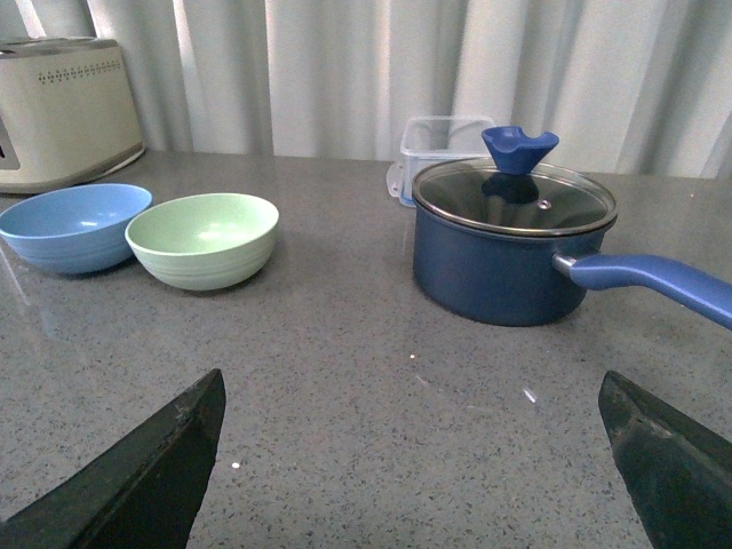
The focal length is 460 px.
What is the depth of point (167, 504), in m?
0.077
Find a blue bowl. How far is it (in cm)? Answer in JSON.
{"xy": [57, 237], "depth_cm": 39.2}
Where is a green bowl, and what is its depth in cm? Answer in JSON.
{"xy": [199, 240], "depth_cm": 47.6}
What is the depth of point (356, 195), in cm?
64.3
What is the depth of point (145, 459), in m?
0.071
